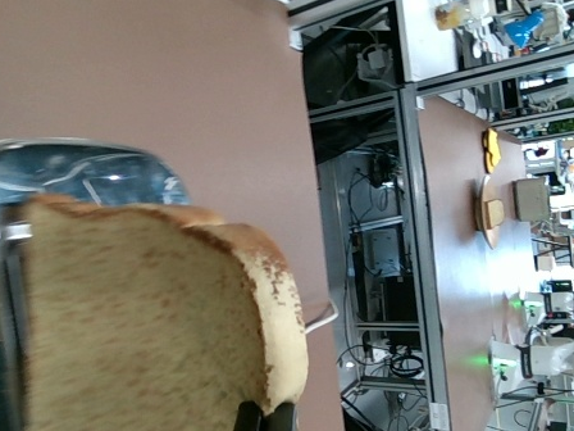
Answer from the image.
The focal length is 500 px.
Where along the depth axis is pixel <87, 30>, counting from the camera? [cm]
49.9 cm
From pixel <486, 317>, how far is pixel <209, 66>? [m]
1.748 m
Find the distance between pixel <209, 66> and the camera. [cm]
64.9 cm
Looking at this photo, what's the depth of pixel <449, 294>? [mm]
1552 mm
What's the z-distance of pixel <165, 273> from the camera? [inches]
7.1 in
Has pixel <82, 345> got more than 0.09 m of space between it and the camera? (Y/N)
Y
